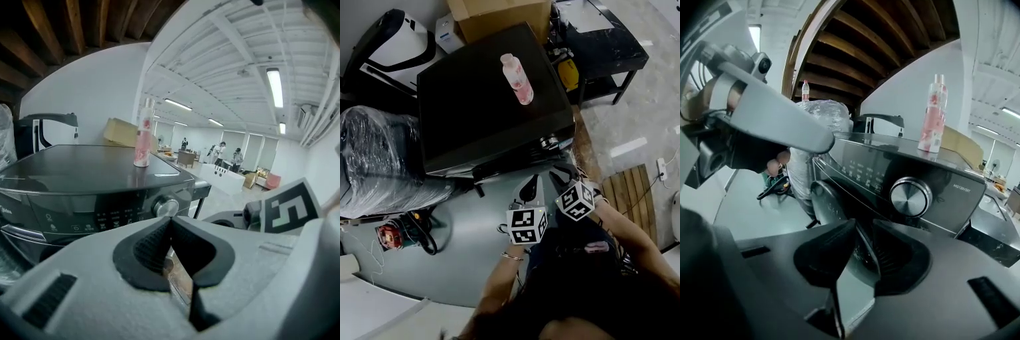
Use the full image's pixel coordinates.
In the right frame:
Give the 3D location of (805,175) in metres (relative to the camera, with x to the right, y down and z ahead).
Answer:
(-0.384, 0.047, 0.836)

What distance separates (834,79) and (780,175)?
1.590 meters

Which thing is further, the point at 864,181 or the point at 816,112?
the point at 816,112

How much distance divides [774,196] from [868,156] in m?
1.573

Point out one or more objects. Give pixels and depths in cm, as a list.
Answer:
- dial (910, 196): 12.9 cm
- round door (815, 198): 43.9 cm

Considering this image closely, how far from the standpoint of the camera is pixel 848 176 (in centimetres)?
25.6

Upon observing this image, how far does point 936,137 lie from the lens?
0.188 metres

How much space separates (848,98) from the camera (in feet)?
5.550

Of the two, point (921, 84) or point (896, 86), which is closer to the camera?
point (921, 84)

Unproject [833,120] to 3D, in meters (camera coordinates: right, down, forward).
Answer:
(-0.143, -0.414, 0.799)

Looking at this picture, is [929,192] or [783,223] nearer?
[929,192]

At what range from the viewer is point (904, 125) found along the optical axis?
4.368 ft

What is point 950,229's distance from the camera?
0.098 m

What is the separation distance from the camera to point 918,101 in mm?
1065

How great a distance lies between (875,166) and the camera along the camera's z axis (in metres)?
0.189

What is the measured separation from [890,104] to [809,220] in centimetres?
196.9

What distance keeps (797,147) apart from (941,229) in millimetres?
224

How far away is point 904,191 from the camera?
0.136 meters
